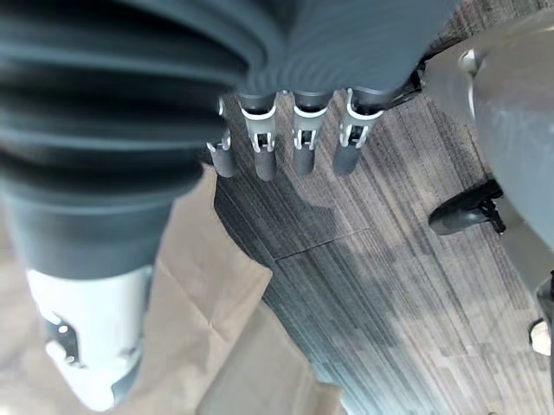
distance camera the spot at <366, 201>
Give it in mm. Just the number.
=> 657
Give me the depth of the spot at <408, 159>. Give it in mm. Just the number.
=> 578
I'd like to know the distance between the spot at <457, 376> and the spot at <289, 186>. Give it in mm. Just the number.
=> 778
